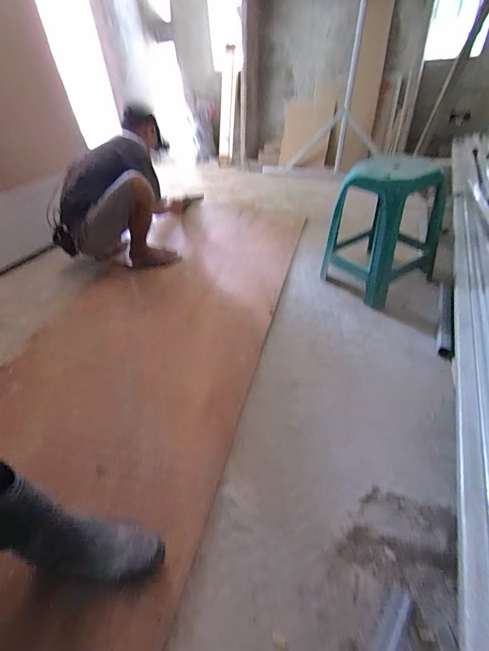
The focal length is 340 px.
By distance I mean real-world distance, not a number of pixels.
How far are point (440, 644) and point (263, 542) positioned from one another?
0.346 m

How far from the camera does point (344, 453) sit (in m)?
0.887

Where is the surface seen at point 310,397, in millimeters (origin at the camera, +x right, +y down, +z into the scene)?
(200, 220, 1043)

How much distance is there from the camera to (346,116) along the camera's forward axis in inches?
95.42

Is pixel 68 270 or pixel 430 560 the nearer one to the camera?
pixel 430 560

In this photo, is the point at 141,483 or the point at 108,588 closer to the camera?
the point at 108,588

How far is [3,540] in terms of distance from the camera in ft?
1.954

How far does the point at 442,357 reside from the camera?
3.540 feet

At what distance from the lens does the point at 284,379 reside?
110.1cm

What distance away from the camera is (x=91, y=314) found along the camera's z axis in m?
1.566

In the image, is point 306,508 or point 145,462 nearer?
point 306,508

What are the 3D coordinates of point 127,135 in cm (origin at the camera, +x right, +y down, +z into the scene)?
(-55.3, -89.9, 161.7)

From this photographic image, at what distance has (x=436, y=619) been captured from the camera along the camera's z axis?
0.629 meters

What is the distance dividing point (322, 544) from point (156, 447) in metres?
0.462

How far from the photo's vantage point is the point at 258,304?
143.7 cm

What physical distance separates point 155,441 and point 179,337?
0.466 metres

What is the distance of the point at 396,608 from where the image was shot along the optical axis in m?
0.646

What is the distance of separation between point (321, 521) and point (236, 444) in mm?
273

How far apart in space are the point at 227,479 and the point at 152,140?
1.950m

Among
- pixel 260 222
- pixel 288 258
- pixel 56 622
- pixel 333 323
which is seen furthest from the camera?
pixel 260 222

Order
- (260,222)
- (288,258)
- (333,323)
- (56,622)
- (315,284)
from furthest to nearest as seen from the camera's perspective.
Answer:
(260,222), (288,258), (315,284), (333,323), (56,622)

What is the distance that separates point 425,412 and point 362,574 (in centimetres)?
45.2

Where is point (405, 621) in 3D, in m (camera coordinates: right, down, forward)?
(0.296, 0.545, 0.631)
